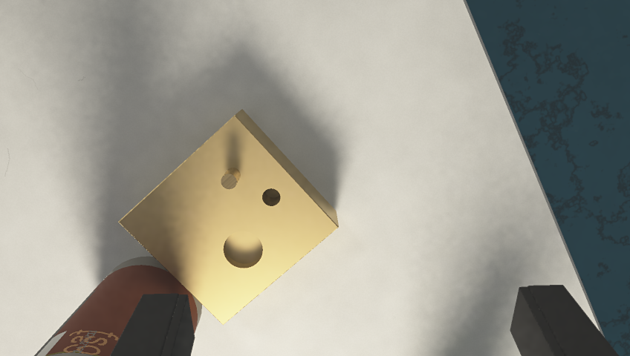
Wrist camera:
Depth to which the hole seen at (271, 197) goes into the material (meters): 0.02
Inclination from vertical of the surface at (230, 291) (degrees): 90
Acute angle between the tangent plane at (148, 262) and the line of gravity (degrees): 0
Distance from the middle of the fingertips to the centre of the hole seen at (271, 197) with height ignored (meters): 0.04
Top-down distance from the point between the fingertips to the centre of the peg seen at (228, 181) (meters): 0.05
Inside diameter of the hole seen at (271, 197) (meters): 0.01
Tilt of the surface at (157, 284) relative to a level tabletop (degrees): 90
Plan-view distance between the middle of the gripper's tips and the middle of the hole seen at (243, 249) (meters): 0.07
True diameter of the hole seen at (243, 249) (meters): 0.02
